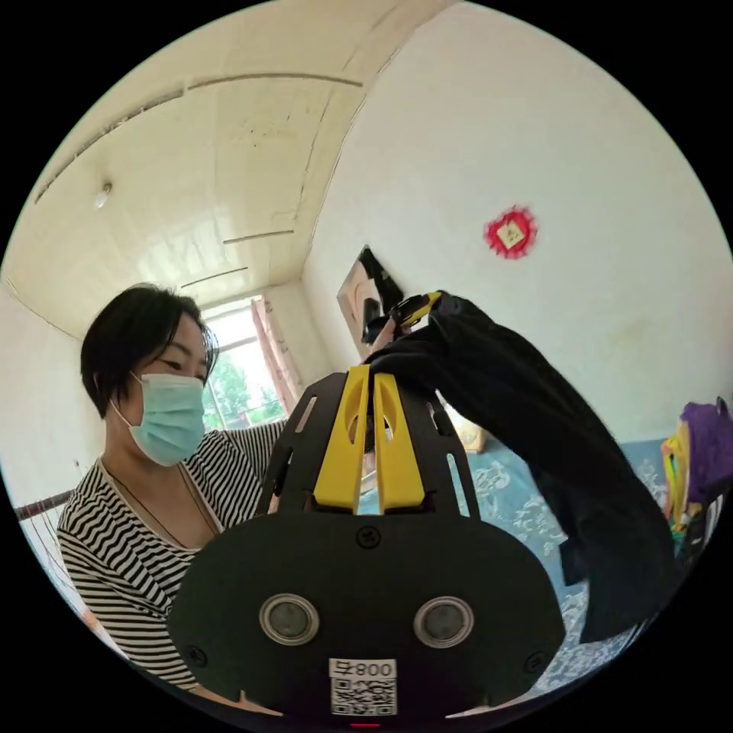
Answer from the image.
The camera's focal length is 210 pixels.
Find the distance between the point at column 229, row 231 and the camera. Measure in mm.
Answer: 2085 mm
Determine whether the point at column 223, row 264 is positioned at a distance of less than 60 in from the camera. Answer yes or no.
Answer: no
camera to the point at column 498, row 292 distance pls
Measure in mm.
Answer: 1030 mm
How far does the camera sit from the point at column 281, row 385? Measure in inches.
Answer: 137.1 in
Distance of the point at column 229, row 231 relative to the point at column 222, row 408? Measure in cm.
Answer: 283.5 cm
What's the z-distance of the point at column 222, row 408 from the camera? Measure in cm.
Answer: 325.4 cm
